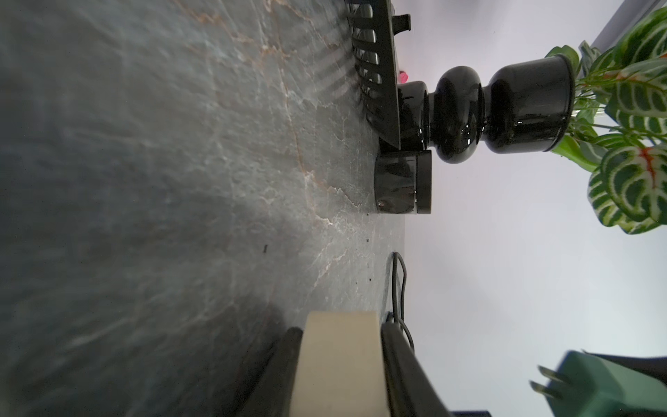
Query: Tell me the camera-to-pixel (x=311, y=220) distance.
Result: approximately 0.120 m
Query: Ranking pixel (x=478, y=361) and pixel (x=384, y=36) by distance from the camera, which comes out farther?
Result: pixel (x=478, y=361)
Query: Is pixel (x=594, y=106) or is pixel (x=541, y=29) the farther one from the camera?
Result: pixel (x=541, y=29)
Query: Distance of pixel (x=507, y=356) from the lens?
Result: approximately 0.567 m
